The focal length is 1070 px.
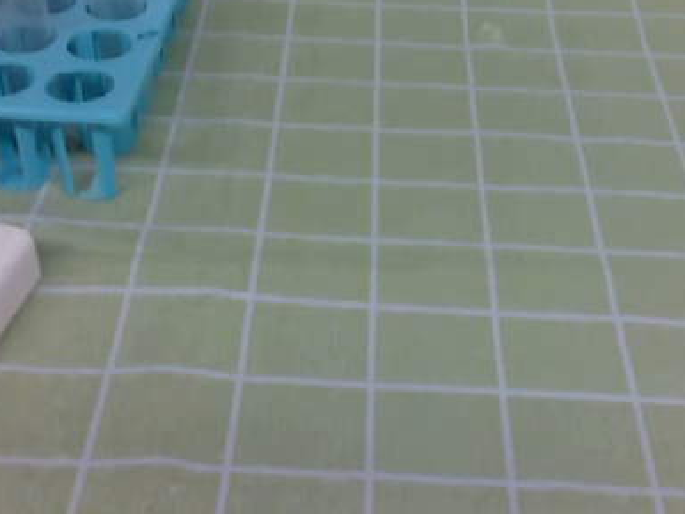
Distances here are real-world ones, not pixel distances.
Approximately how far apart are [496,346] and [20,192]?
209 millimetres

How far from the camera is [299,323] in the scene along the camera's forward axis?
40.9cm

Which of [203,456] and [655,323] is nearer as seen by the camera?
[203,456]

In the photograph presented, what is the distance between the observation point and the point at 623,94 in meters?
0.531

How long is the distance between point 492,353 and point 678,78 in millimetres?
221

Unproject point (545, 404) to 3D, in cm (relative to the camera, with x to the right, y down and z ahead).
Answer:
(7.3, 5.3, 38.7)

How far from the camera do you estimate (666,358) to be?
15.99 inches

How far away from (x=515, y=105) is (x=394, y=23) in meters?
0.089

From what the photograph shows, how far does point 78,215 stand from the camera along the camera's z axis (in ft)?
1.463

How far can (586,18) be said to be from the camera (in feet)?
1.908

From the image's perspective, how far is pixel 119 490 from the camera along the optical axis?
0.353m

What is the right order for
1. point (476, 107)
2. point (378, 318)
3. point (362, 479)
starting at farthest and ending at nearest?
point (476, 107) > point (378, 318) > point (362, 479)

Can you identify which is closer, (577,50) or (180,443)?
(180,443)

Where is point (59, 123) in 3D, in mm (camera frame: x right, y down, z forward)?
(-114, -54, 433)

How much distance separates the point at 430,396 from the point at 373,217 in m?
0.097

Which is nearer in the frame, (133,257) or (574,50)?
(133,257)

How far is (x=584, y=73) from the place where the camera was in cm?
54.3

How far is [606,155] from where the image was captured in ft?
1.622

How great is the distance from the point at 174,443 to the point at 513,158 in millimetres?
213

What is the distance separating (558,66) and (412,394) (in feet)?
0.766

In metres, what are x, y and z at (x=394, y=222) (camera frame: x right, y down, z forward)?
(0.022, -0.015, 0.454)

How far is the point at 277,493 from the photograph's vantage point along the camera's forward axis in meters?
0.354

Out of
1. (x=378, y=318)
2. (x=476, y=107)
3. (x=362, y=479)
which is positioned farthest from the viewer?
(x=476, y=107)
